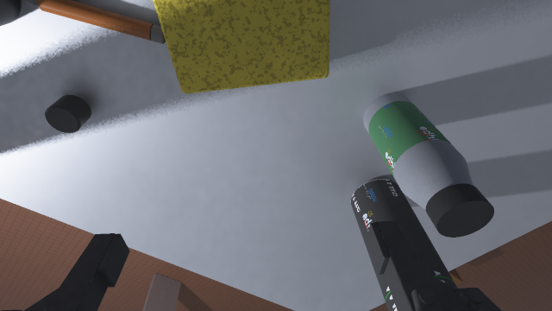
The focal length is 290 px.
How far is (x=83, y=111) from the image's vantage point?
0.222m

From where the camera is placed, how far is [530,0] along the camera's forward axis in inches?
7.89

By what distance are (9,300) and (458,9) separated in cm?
276.2

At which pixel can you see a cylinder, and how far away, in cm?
[68,114], 21.2 cm

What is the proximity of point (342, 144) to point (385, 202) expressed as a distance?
66mm

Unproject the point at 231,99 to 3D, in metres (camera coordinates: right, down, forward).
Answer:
(-0.036, -0.045, 0.234)

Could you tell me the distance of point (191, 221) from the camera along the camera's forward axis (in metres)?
0.319

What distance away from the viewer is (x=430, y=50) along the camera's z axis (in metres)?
0.218

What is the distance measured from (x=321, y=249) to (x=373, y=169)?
0.443ft

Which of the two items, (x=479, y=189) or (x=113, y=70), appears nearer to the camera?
(x=113, y=70)

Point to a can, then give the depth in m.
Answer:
[397,208], 0.257 m

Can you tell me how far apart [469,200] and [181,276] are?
6.489ft

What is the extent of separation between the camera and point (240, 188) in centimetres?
29.3

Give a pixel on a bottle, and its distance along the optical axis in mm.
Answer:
(427, 166), 171 mm

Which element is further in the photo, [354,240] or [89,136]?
[354,240]

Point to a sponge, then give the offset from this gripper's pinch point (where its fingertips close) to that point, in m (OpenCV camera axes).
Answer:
(245,41), offset (-0.007, -0.105, 0.059)

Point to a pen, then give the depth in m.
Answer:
(102, 18), 0.184 m

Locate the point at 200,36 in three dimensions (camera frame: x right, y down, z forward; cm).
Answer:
(-4.6, -7.3, 17.6)

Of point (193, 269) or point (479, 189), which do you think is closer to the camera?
point (479, 189)

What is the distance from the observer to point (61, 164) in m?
0.264

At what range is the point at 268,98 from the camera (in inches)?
9.24

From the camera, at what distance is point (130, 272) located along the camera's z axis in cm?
178.7
